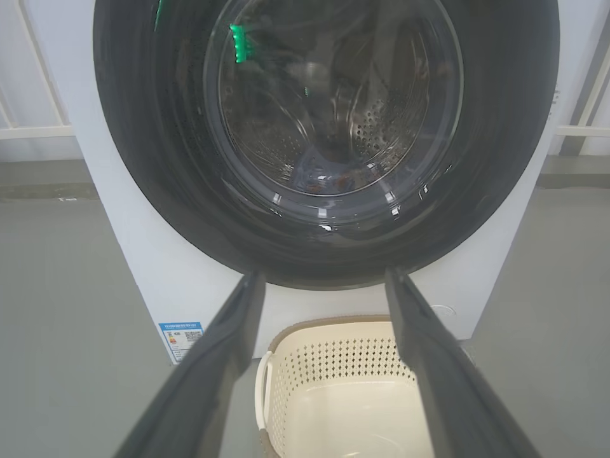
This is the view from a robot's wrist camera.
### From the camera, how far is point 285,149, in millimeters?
Estimated at 410 millimeters.

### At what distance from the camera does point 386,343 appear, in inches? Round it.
I'd estimate 21 inches.

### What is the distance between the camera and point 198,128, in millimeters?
Somewhere near 375 millimeters.

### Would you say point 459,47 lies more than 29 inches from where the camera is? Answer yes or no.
no

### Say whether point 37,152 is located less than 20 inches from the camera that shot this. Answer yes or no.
no

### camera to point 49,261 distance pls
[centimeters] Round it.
The camera is 94 centimeters from point 49,261.

